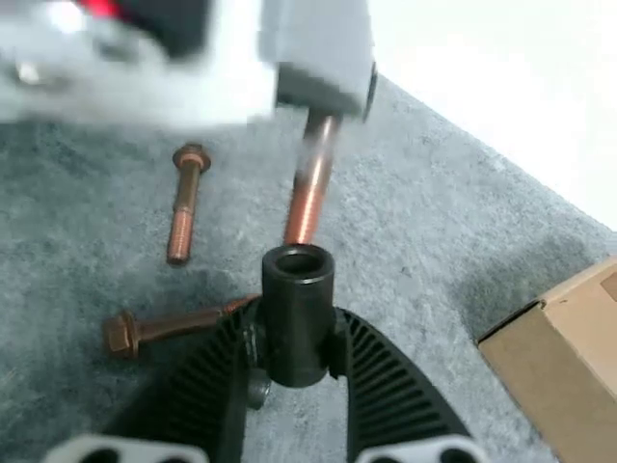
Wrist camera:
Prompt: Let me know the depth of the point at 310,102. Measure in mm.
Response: Roughly 101 millimeters

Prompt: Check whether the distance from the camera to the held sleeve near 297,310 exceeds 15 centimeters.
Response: No

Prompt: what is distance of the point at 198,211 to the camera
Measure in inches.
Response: Roughly 9.0 inches

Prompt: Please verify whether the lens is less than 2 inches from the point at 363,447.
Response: No

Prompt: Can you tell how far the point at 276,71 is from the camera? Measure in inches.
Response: Roughly 3.4 inches

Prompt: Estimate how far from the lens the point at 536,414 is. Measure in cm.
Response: Roughly 21.7 centimeters

